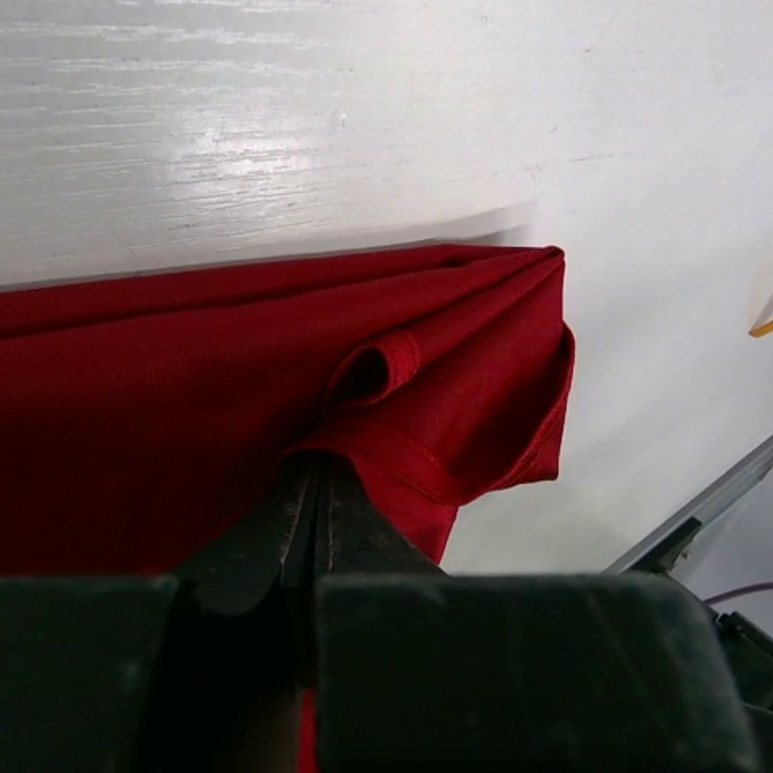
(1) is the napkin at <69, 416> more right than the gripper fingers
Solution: No.
